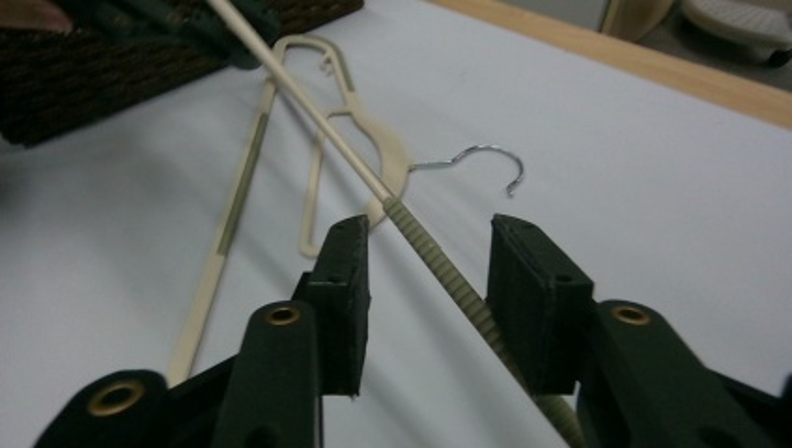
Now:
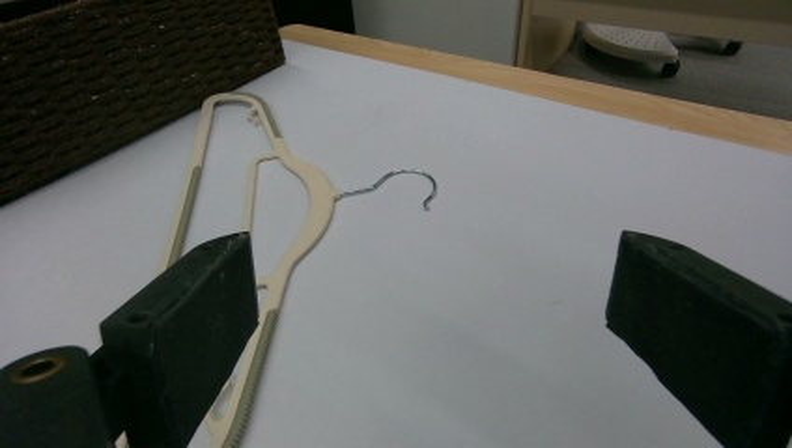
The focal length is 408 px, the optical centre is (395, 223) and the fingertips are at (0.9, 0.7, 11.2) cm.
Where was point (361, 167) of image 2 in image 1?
[439, 136]
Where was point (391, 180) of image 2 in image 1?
[473, 156]
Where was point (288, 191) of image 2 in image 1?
[359, 153]
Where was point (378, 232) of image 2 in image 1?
[454, 213]
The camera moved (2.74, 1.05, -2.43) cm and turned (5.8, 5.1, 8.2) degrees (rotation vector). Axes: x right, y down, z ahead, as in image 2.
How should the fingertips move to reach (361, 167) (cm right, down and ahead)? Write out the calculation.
Same point in image 1: (439, 136)
Lens distortion: small
Corrected for the turn = (439, 136) rotated by (-5.8, -5.1, -8.2) degrees = (393, 176)
Parallax in x = 393 - 361 = 32 px
Pixels from centre = 393 - 395 = -2 px
Depth = (focal length * move right - pixels from centre * move ahead) / parallax = (408 * 2.74 - (-2) * (-2.43)) / 32 = (1117.92 - 4.86) / 32 = 1113.06 / 32 = 34.8 cm
Right of the camera = (x - centre x) * depth / focal length = (361 - 395) * 34.8 / 408 = -2.9 cm
Down from the camera = (y - centre y) * depth / focal length = (167 - 223) * 34.8 / 408 = -4.8 cm
From the fingertips = (right, down, depth) - fingertips = (-2.9, -4.8, 34.8) - (0.9, 0.7, 11.2) = (-3.8, -5.5, 23.6) cm
Between the fingers? no
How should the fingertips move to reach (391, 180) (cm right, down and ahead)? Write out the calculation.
Same point in image 1: (473, 156)
Lens distortion: small
Corrected for the turn = (473, 156) rotated by (-5.8, -5.1, -8.2) degrees = (428, 191)
Parallax in x = 428 - 391 = 37 px
Pixels from centre = 428 - 395 = 33 px
Depth = (focal length * move right - pixels from centre * move ahead) / parallax = (408 * 2.74 - 33 * (-2.43)) / 37 = (1117.92 - (-80.19)) / 37 = 1198.11 / 37 = 32.4 cm
Right of the camera = (x - centre x) * depth / focal length = (391 - 395) * 32.4 / 408 = -0.3 cm
Down from the camera = (y - centre y) * depth / focal length = (180 - 223) * 32.4 / 408 = -3.4 cm
From the fingertips = (right, down, depth) - fingertips = (-0.3, -3.4, 32.4) - (0.9, 0.7, 11.2) = (-1.2, -4.1, 21.2) cm
Between the fingers? no
